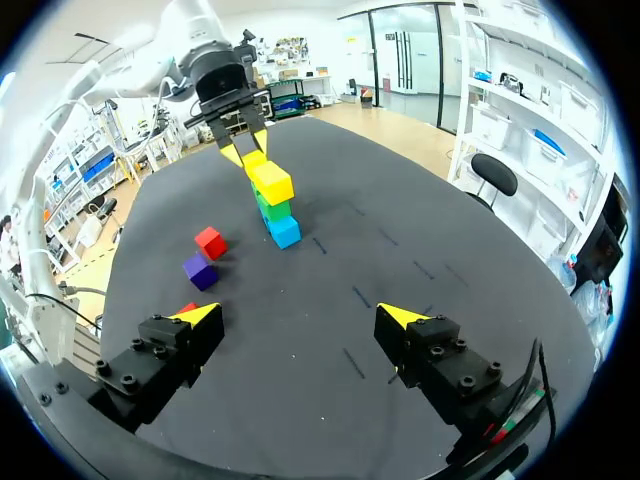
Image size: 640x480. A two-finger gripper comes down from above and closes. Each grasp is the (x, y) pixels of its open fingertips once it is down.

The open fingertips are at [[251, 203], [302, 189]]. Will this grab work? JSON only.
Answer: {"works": true}

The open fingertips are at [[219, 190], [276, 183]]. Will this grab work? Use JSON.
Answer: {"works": false, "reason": "finger_hits_object"}

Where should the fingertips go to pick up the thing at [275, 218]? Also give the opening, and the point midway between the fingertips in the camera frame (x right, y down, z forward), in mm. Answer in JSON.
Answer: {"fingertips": [[239, 192], [300, 186]], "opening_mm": 85, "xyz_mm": [-49, -57, 273]}

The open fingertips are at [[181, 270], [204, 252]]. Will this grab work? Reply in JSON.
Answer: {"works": false, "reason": "misses"}

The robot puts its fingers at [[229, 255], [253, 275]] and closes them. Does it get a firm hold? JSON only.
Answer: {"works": false, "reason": "misses"}

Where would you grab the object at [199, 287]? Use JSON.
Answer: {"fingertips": [[189, 286], [215, 265]]}

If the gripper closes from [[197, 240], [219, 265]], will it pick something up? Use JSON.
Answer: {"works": false, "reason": "blocked"}

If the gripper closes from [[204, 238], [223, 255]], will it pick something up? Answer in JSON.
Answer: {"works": true}

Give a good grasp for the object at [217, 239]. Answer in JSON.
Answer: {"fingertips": [[196, 249], [232, 245]]}

